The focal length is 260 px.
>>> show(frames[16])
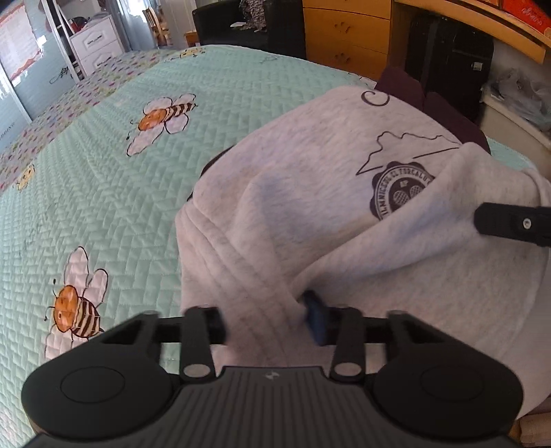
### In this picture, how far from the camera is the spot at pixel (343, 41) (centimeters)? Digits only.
79.8

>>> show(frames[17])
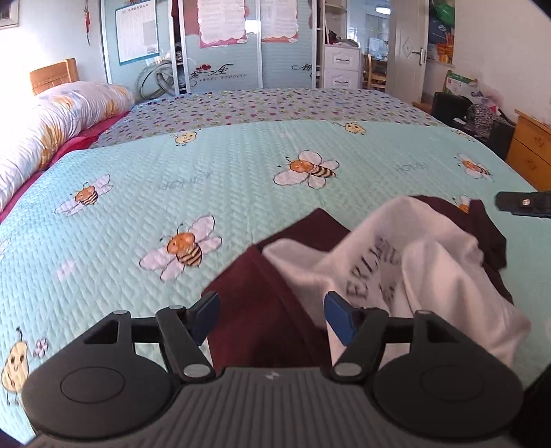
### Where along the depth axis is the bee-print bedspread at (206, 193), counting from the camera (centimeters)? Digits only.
50.8

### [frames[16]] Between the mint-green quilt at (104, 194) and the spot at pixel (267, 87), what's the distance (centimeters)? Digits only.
28.9

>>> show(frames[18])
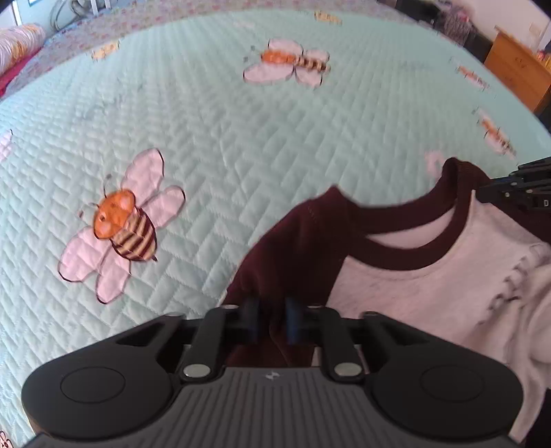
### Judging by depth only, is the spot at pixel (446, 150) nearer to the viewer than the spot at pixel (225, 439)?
No.

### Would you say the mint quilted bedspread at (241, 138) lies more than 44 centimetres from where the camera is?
No.

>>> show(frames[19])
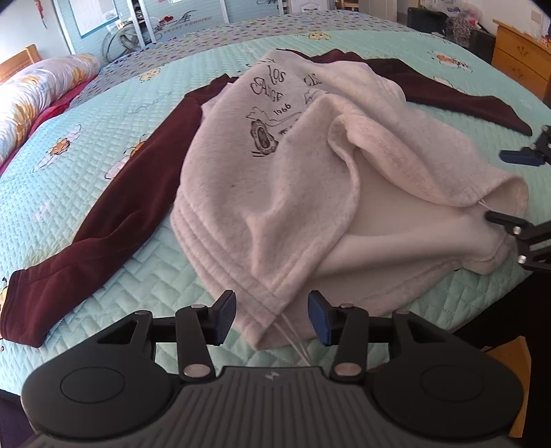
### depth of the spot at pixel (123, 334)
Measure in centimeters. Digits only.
7.7

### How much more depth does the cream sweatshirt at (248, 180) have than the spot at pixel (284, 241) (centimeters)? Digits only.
4.1

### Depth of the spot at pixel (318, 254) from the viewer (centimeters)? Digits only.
16.3

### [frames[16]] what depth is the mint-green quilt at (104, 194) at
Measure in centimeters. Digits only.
28.8

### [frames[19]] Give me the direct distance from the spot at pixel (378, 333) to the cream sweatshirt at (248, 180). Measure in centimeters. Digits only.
16.2

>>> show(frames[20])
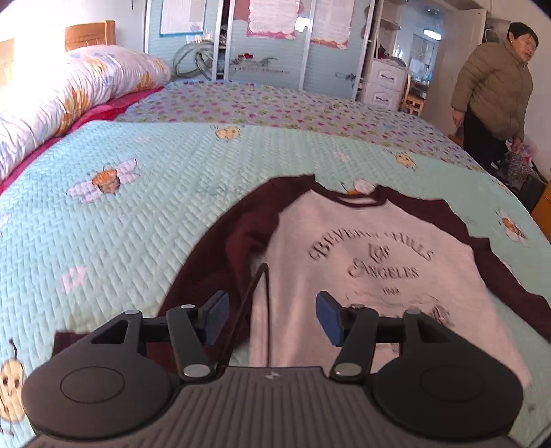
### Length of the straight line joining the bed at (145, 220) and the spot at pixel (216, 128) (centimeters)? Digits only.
44.7

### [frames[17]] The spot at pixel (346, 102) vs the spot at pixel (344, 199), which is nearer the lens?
spot at pixel (344, 199)

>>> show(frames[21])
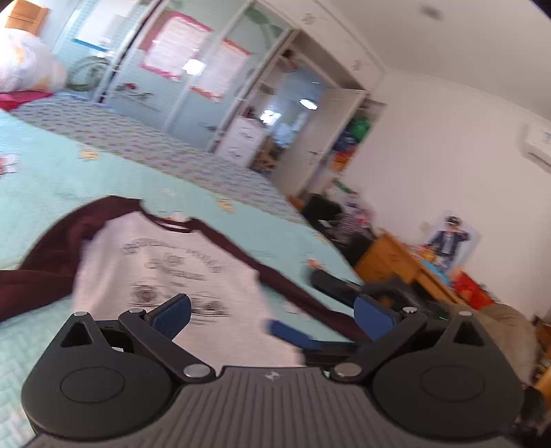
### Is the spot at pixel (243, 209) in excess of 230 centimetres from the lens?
No.

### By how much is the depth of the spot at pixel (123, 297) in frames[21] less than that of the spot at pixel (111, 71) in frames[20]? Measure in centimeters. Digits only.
32.8

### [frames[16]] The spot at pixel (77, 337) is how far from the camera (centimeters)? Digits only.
18.0

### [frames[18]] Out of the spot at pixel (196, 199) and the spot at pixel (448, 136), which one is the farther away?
spot at pixel (448, 136)

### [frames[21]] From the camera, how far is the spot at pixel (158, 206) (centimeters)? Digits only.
69.3

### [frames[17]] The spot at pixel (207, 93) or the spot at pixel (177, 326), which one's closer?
spot at pixel (177, 326)

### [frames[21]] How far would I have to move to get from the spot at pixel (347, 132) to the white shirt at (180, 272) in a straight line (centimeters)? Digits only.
294.6

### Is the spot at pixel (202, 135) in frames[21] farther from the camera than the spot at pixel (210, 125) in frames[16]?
Yes.

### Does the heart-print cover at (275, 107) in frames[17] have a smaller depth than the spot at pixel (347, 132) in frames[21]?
Yes.

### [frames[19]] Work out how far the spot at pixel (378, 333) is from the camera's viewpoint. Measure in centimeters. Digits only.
8.7

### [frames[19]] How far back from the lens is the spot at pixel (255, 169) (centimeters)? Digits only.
22.2

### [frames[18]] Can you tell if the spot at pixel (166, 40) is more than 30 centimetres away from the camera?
Yes.

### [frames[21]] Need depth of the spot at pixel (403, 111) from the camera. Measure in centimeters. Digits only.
238.5

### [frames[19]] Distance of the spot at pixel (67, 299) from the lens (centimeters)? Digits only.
19.0

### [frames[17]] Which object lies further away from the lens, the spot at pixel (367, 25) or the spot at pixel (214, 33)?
spot at pixel (367, 25)

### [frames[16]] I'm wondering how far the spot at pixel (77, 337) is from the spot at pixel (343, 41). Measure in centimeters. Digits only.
118.7

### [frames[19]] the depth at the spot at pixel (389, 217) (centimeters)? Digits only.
19.3

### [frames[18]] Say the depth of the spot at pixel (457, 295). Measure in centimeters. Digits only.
16.2

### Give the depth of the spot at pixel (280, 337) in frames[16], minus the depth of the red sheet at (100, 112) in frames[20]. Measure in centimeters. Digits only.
-61.2

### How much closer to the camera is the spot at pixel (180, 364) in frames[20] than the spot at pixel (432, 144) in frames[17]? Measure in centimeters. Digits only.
67.2

